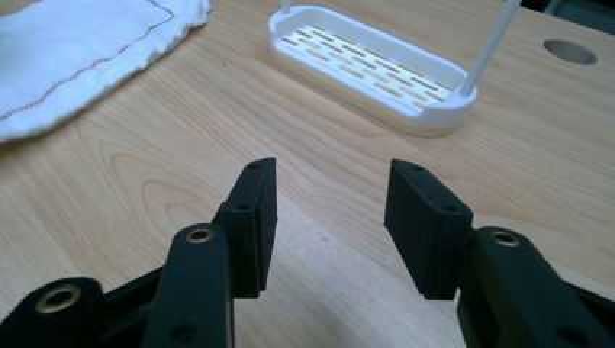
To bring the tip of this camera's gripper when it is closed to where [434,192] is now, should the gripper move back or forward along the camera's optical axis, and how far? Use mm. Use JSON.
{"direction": "back", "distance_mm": 29}

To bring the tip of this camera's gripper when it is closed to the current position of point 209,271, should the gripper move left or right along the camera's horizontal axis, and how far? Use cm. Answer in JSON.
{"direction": "left", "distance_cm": 2.8}

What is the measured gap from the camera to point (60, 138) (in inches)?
7.25

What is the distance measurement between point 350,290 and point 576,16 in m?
1.650

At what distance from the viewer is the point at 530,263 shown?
0.198 ft

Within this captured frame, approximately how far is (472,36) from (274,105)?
0.773 ft

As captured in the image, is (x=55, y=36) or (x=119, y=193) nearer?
(x=119, y=193)

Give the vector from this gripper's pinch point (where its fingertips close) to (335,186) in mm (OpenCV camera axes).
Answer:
(8, -2, 67)

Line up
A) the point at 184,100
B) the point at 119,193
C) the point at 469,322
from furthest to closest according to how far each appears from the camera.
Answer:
1. the point at 184,100
2. the point at 119,193
3. the point at 469,322

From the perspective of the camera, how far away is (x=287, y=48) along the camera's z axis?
0.244 m

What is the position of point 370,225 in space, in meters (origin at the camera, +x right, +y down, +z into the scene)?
(0.034, 0.026, 0.164)

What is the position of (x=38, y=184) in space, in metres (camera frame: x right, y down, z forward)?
(-0.139, 0.005, 0.162)

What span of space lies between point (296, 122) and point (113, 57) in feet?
0.492

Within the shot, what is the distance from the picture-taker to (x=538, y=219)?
6.97 inches

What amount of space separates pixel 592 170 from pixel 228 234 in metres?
0.248

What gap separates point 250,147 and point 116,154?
0.249 ft

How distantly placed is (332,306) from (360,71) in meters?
0.171

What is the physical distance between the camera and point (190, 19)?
0.280 metres

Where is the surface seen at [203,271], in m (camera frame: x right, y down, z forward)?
(-0.020, 0.019, 0.062)

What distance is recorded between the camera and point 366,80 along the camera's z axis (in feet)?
0.756

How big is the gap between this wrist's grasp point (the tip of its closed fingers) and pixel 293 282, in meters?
0.052

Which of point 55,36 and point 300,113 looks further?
point 55,36

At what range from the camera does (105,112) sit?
0.201m

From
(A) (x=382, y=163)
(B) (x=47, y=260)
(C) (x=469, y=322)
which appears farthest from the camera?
(A) (x=382, y=163)

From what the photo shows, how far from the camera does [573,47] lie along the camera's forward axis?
32.8cm

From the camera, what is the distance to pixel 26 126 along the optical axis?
0.178 m

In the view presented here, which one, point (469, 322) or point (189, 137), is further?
point (189, 137)
